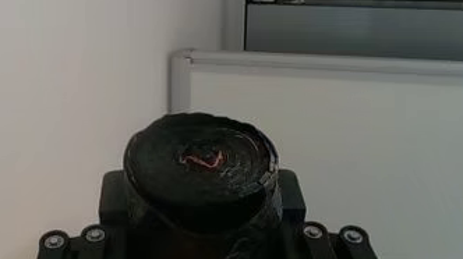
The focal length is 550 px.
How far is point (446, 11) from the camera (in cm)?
108.1
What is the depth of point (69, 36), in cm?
61.6
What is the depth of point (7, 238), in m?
0.55
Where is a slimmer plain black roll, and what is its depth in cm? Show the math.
Pixel: (201, 170)
Edge pixels: (130, 214), (281, 207)
Span in pixels = sqrt((281 - 130)^2 + (214 - 207)^2) = 151 px
True span ≈ 4.3 cm
Distance = focal length * true span / span in pixels = 550 * 4.3 / 151 = 15.7 cm
